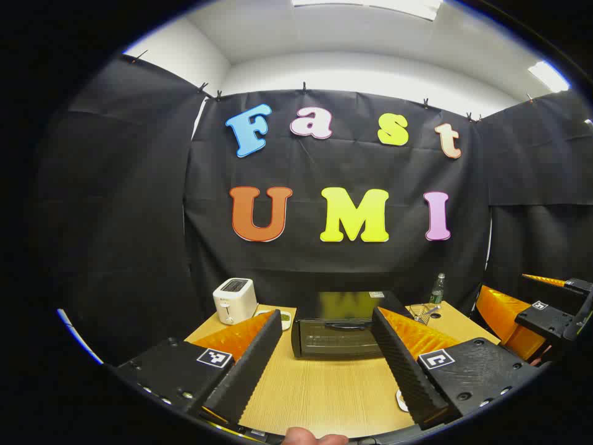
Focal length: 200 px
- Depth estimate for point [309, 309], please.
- Roughly 0.468 m.
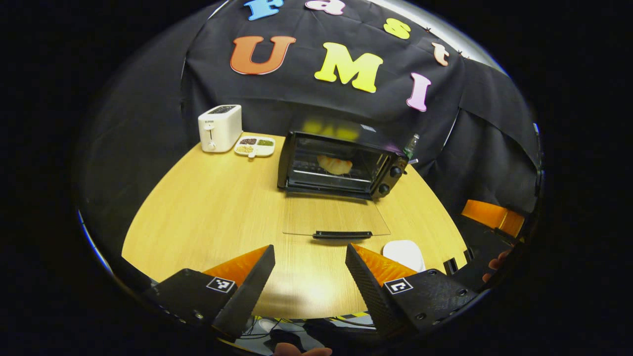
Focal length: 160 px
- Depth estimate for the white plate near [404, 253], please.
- Roughly 0.304 m.
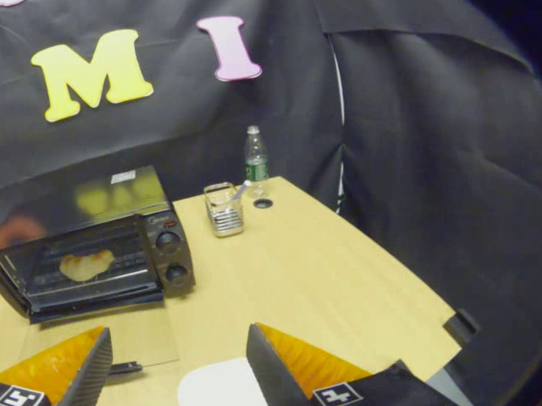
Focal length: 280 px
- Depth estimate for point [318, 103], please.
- Roughly 1.060 m.
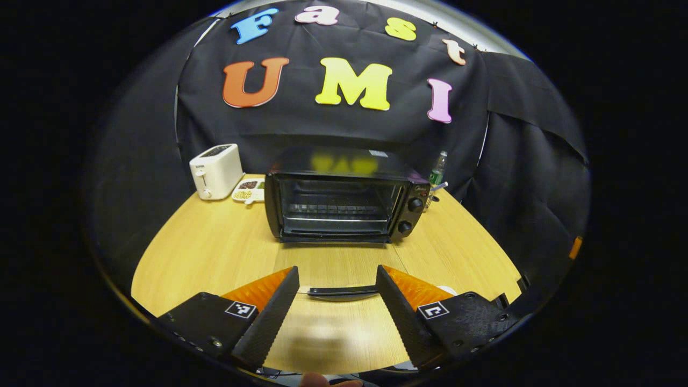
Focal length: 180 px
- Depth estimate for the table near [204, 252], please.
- Roughly 0.273 m.
